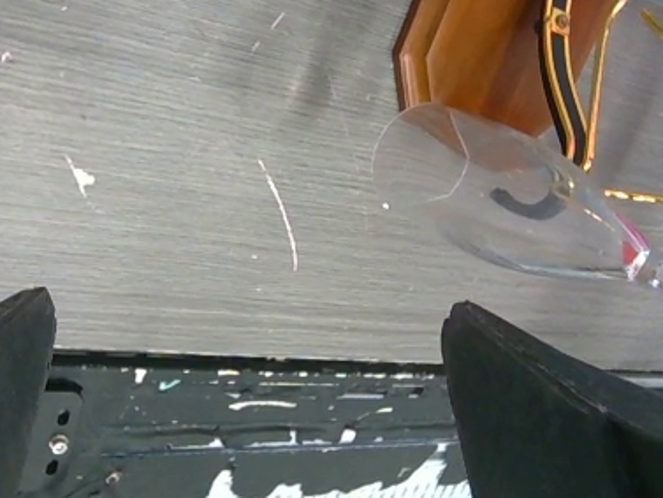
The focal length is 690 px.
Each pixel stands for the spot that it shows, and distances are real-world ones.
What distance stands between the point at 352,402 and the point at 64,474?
0.202 meters

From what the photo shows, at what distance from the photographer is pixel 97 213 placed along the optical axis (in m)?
0.346

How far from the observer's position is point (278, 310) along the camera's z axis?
43.1 cm

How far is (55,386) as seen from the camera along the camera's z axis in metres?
0.370

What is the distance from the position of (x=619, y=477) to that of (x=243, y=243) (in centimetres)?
32.7

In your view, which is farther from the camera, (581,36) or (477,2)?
(581,36)

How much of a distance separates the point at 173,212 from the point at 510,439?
0.281 m

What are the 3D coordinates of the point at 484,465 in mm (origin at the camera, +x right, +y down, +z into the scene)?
(27, 38, 127)

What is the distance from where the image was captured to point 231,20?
0.338 m

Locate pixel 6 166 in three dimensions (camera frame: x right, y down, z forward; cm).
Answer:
(-15.5, -3.9, 31.3)

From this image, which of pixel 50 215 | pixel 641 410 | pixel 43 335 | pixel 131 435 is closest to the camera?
pixel 641 410

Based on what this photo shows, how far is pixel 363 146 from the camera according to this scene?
40.9 centimetres

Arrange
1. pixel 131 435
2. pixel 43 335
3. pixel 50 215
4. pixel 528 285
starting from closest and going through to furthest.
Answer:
pixel 43 335, pixel 50 215, pixel 131 435, pixel 528 285

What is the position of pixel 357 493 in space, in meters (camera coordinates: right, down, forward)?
(0.019, 0.188, 0.539)

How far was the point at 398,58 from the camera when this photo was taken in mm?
389

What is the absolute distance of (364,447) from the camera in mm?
521

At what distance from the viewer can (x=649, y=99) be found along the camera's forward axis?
512mm

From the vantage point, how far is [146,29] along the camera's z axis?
31.9 centimetres

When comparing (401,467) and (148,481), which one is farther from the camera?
(401,467)

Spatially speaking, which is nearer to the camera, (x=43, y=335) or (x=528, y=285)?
(x=43, y=335)

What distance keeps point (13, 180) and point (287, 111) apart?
0.148 metres

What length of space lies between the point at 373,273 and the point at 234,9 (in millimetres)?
195

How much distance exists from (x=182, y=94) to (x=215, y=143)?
0.033 meters
